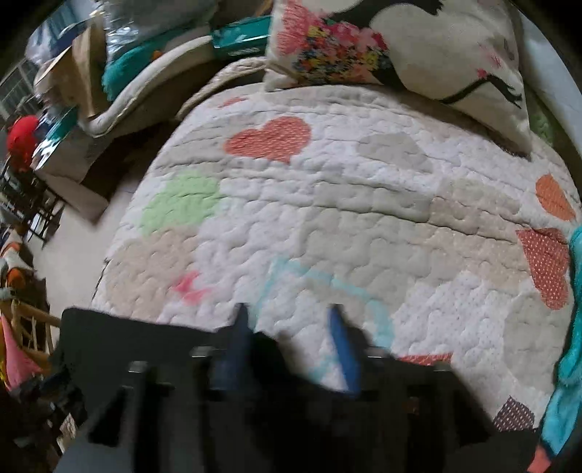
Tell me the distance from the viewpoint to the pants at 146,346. ~14.0 cm
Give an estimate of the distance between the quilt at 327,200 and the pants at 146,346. ~18.7 cm
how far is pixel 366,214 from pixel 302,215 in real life ~4.9 cm
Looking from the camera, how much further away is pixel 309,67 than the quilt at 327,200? ~3.8 cm
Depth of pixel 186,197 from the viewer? ~20.4 cm
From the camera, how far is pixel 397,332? ~12.8 cm
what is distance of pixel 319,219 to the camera ~16.9 cm
